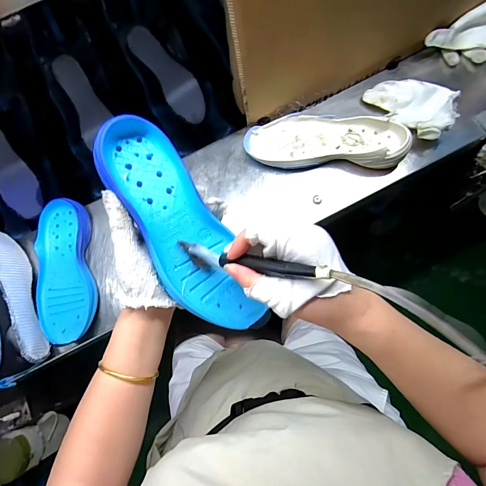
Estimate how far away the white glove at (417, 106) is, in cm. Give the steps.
Edges: (363, 93), (455, 120)
Physical size ≈ 17.8 cm
Apparent size = √((455 - 363)² + (120 - 93)²) = 96 px
Focal length ≈ 310 px
Depth = focal length × physical size / apparent size = 310 × 17.8 / 96 = 57.5 cm
